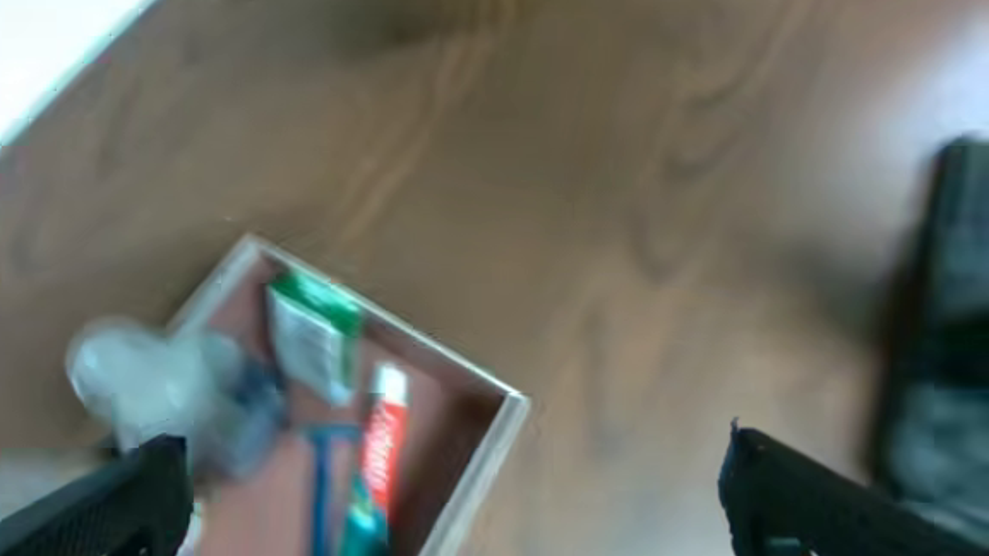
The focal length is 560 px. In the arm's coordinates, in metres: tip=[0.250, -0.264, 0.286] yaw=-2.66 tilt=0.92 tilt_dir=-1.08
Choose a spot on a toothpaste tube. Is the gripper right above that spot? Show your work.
Toothpaste tube: pixel (377, 484)
Going straight down, the gripper lands at: (444, 515)
Gap right in the picture ~ -0.043 m
Gap up in the picture ~ 0.020 m
Picture right, in the arm's axes = (cos(yaw), sin(yaw)) = (cos(-2.66), sin(-2.66)) = (-0.886, -0.463)
Picture up, in the arm's axes = (-sin(yaw), cos(yaw)) = (0.463, -0.886)
Move = gap right * picture right + gap up * picture up = -0.043 * (-0.886, -0.463) + 0.020 * (0.463, -0.886) = (0.047, 0.002) m
New position = tip + move = (0.250, -0.264) + (0.047, 0.002) = (0.297, -0.262) m
Distance to move = sqrt(0.047**2 + 0.002**2) = 0.047 m
Lined up (within 0.02 m)? 0.047 >= 0.02, so no
